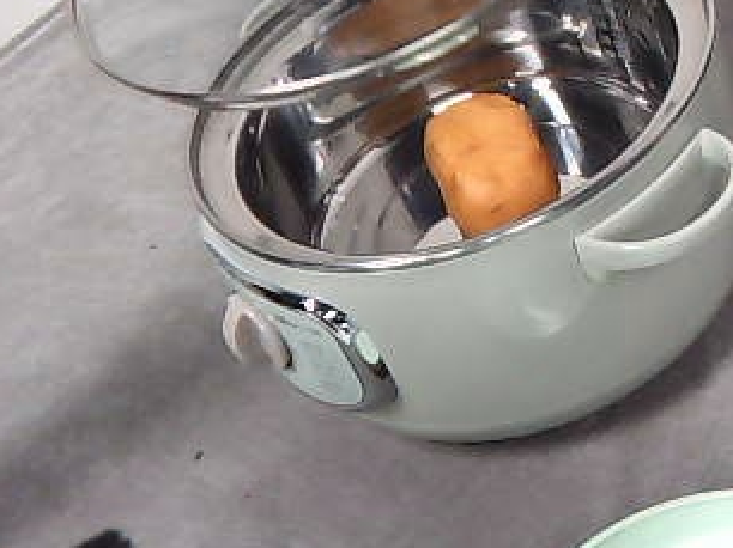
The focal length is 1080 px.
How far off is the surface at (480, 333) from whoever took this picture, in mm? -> About 417 millimetres.
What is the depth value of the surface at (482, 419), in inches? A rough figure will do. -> About 18 inches.
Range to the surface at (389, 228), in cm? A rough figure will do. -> About 56 centimetres.
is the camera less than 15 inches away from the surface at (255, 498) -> No.
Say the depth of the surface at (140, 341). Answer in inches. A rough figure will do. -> About 25 inches.
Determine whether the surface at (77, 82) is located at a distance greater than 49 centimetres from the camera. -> Yes.
